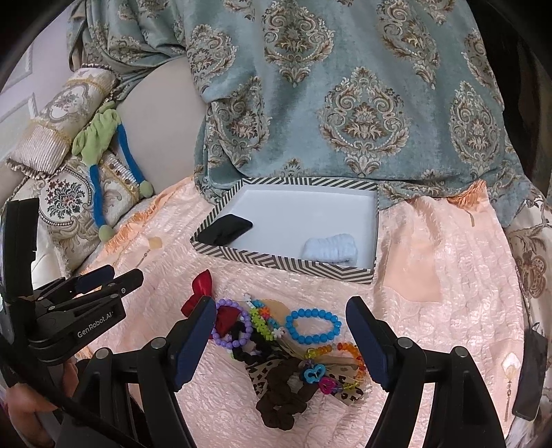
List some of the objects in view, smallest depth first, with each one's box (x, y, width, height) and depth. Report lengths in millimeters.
- brown scrunchie: [256, 358, 62, 72]; 173 mm
- blue bead bracelet: [285, 308, 57, 37]; 238 mm
- purple bead bracelet: [211, 299, 42, 50]; 245 mm
- red hair bow: [181, 269, 59, 68]; 264 mm
- light blue rolled cloth: [301, 234, 57, 31]; 298 mm
- black smartphone: [197, 214, 56, 32]; 371 mm

